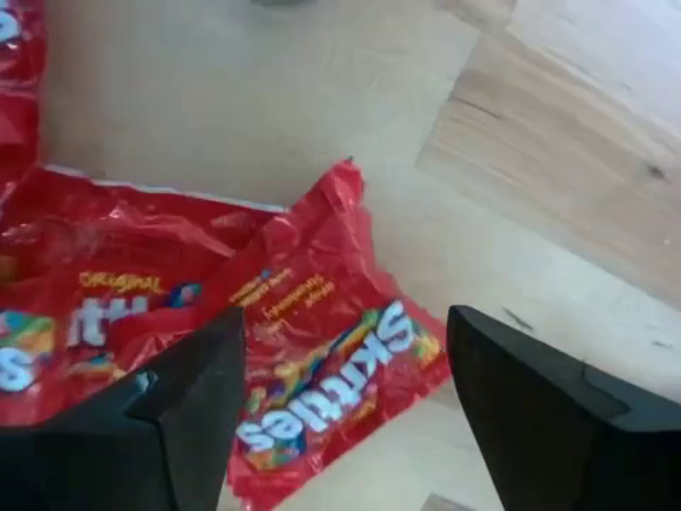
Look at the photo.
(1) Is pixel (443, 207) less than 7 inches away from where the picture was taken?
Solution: yep
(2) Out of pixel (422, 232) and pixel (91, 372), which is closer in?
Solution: pixel (91, 372)
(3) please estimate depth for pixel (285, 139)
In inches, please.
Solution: 4.9 inches
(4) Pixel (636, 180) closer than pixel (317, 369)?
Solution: nope
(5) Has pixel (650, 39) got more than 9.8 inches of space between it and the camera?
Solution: nope
